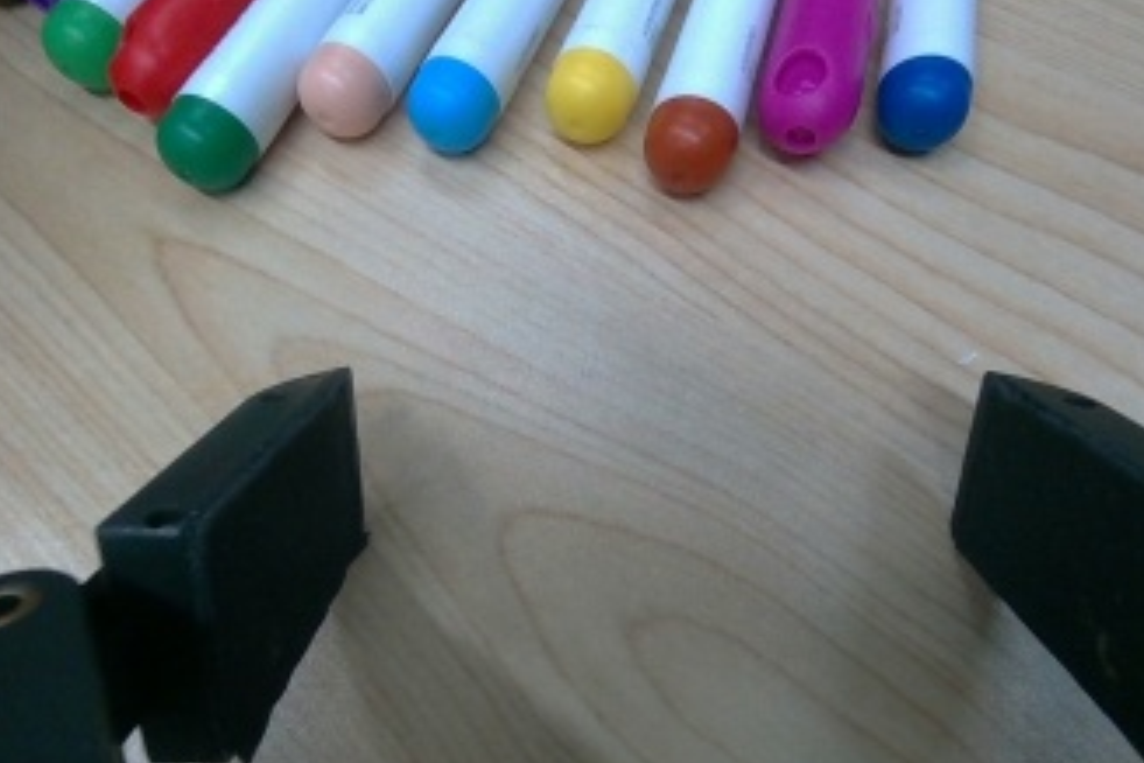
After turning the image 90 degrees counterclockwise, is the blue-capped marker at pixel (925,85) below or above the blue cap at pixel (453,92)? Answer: Above.
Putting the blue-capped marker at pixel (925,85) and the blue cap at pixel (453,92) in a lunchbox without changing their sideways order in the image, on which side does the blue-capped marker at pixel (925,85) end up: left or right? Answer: Right.
